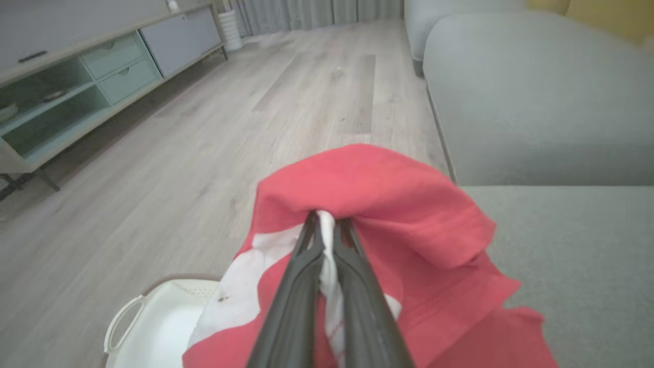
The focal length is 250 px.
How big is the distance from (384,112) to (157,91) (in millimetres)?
1967

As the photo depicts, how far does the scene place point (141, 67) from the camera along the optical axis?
61.41 inches

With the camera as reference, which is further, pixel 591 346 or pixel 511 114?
pixel 511 114

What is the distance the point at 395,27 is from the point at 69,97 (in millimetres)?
2737

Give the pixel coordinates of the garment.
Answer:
(388, 194)

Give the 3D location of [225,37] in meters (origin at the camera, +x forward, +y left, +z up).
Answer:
(2.453, 1.018, 1.585)

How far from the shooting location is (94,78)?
128.8cm

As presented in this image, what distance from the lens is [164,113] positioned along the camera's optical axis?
5.505 ft

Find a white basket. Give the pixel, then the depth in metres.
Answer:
[138,327], 0.507 metres

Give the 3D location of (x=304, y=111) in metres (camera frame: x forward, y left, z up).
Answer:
(1.403, 0.128, 0.474)

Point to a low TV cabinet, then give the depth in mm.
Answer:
[76, 87], 1267 mm

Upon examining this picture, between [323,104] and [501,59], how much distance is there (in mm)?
924

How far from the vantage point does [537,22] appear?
0.86 metres

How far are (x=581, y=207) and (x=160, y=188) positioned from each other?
1.28 m

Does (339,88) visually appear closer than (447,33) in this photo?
No

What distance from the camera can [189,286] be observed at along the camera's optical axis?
0.56 metres

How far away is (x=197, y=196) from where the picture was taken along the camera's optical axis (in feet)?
3.23

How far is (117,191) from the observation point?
1090 mm

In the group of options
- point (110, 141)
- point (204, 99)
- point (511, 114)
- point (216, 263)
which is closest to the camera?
point (511, 114)

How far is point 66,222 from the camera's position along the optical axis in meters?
0.99
